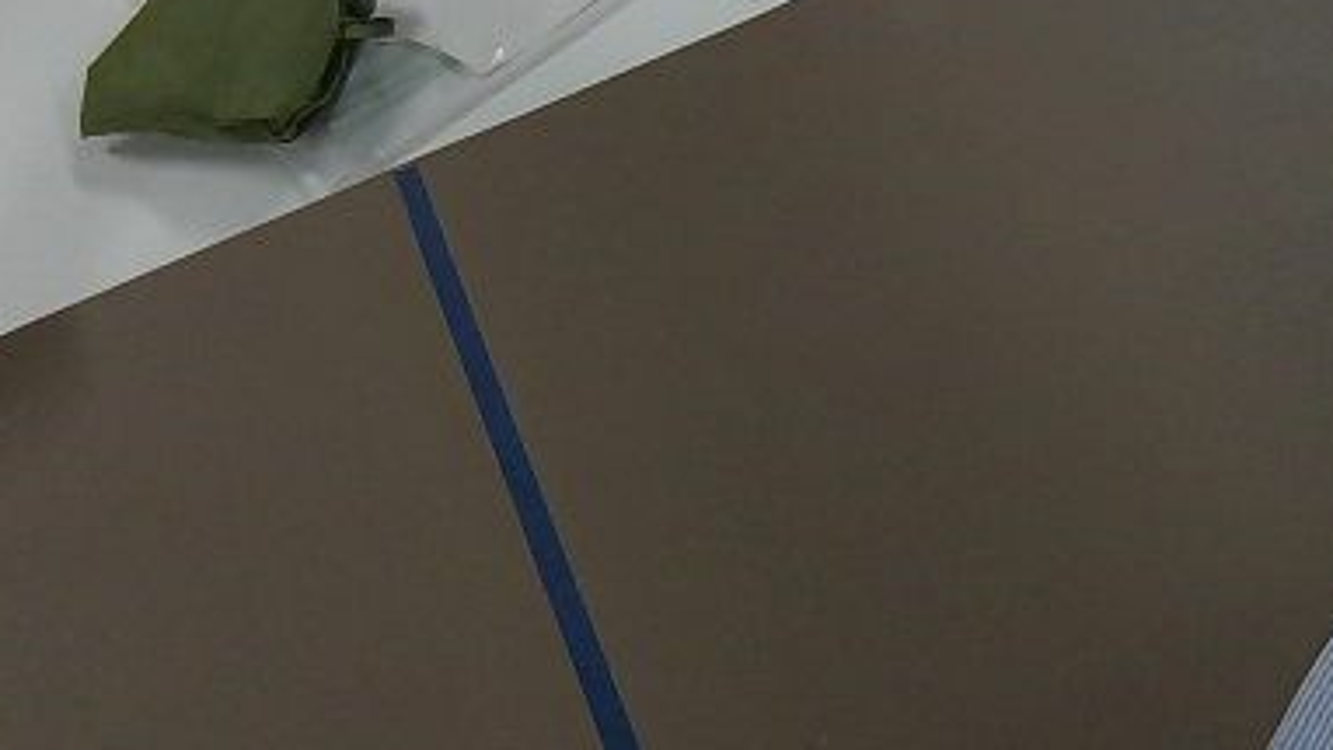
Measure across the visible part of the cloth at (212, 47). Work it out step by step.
Physical span ≈ 12.2 cm
Opposite edges: (111, 45), (352, 52)
Apparent span = sqrt((352 - 111)^2 + (52 - 45)^2) = 241 px
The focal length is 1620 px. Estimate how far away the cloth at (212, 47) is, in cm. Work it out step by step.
Distance = focal length * physical span / apparent span = 1620 * 12.2 / 241 = 82.0 cm
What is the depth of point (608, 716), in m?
0.511
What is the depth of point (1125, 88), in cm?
62.8
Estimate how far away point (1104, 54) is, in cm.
63.9
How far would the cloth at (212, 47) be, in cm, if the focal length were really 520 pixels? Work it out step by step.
Distance = focal length * physical span / apparent span = 520 * 12.2 / 241 = 26.3 cm
